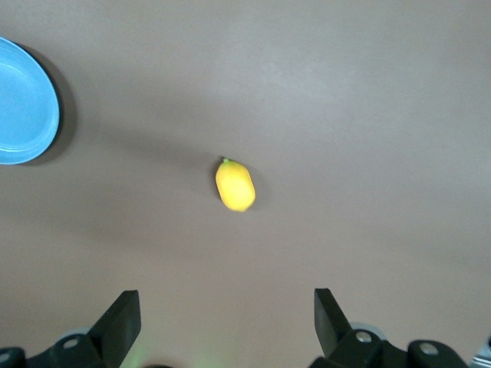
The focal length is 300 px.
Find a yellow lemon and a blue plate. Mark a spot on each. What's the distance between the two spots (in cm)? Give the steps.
Yellow lemon: pixel (234, 182), depth ≈ 47.4 cm
Blue plate: pixel (29, 107), depth ≈ 47.5 cm
Gap across the image ≈ 35.3 cm
Depth gap = 47.5 − 47.4 = 0.1 cm
Straight-line distance = √(gap across the image² + depth gap²) = √(35.3² + 0.1²) = 35.3 cm
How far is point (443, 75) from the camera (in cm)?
48.4
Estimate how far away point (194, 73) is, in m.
0.473
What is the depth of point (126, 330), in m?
0.132
